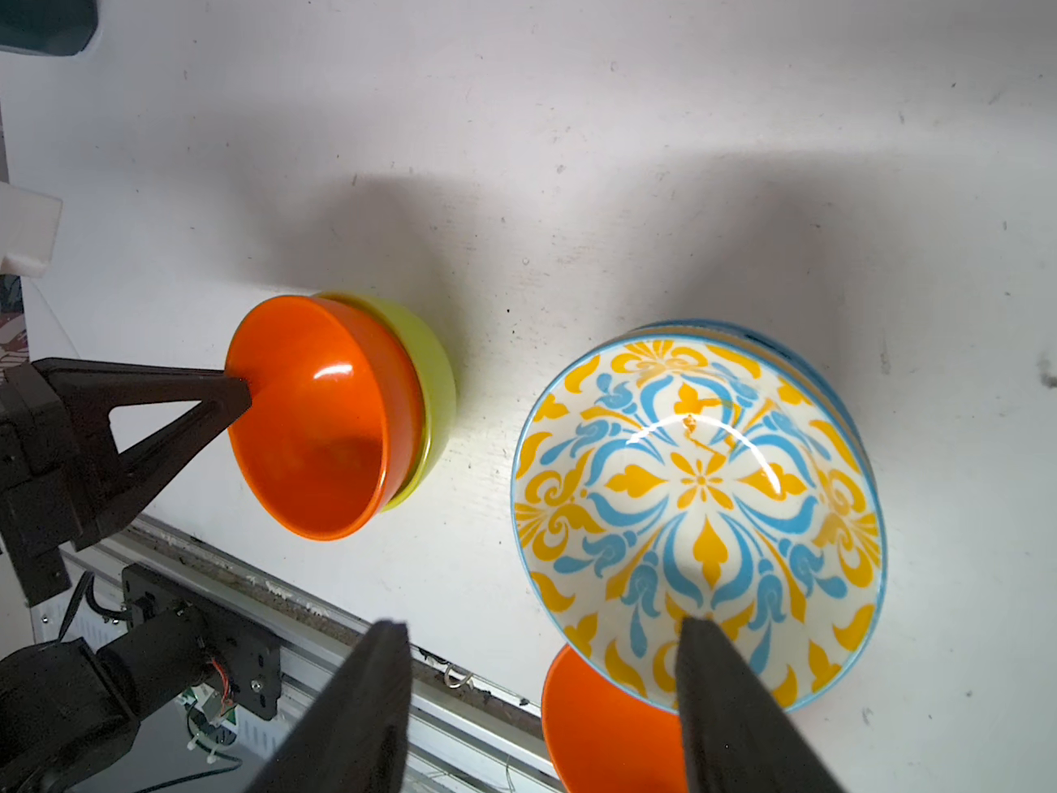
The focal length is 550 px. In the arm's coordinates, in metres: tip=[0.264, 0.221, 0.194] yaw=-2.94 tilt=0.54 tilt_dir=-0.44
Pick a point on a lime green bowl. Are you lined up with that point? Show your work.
Lime green bowl: at (428, 355)
Going straight down, the gripper lands at: (693, 428)
Error right in the picture ≈ -0.134 m
Error up in the picture ≈ 0.015 m
Picture right, in the arm's axes = (cos(yaw), sin(yaw)) = (cos(-2.94), sin(-2.94)) = (-0.980, -0.200)
Picture up, in the arm's axes = (-sin(yaw), cos(yaw)) = (0.200, -0.980)
Move = error right * picture right + error up * picture up = -0.134 * (-0.980, -0.200) + 0.015 * (0.200, -0.980) = (0.134, 0.012) m
New position = tip + move = (0.264, 0.221) + (0.134, 0.012) = (0.398, 0.233) m
Distance to move = sqrt(0.134^2 + 0.012^2) = 0.135 m
Lined up (within 0.02 m)? 0.135 >= 0.02, so no
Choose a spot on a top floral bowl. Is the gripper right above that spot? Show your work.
Top floral bowl: at (693, 480)
Going straight down, the gripper lands at: (693, 428)
Error right in the picture ≈ 0.001 m
Error up in the picture ≈ -0.021 m
Picture right, in the arm's axes = (cos(yaw), sin(yaw)) = (cos(-2.94), sin(-2.94)) = (-0.980, -0.200)
Picture up, in the arm's axes = (-sin(yaw), cos(yaw)) = (0.200, -0.980)
Move = error right * picture right + error up * picture up = 0.001 * (-0.980, -0.200) + (-0.021) * (0.200, -0.980) = (-0.005, 0.020) m
New position = tip + move = (0.264, 0.221) + (-0.005, 0.020) = (0.259, 0.241) m
Distance to move = sqrt((-0.005)^2 + 0.020^2) = 0.021 m
Lined up (within 0.02 m)? 0.021 >= 0.02, so no
